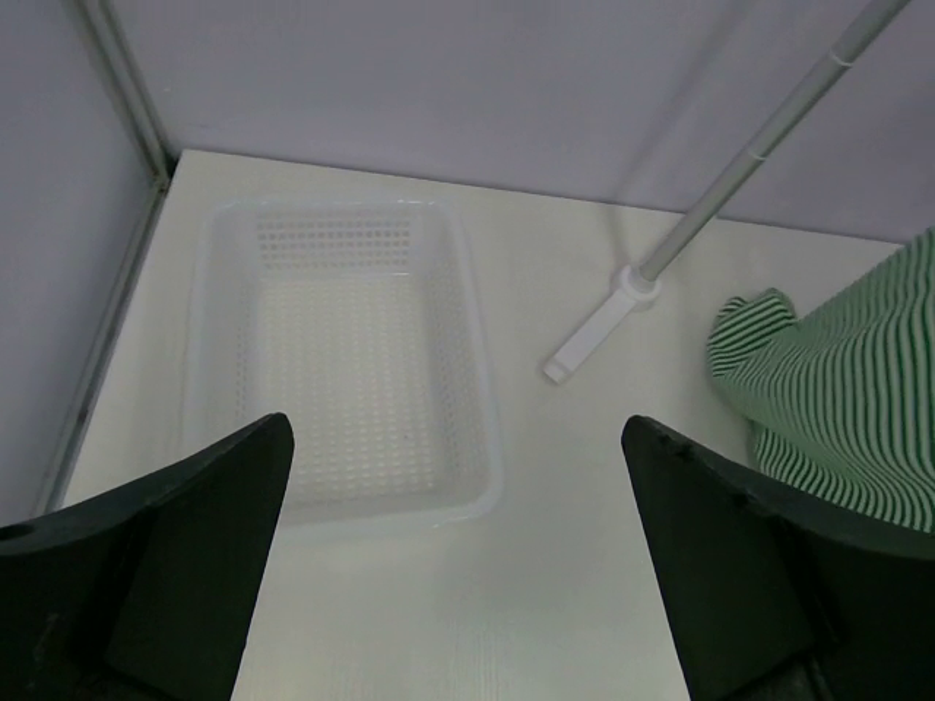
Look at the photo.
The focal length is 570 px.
The white basket at pixel x=336, y=320 has a width of 26 cm.
The white basket at pixel x=336, y=320 is at a depth of 65 cm.
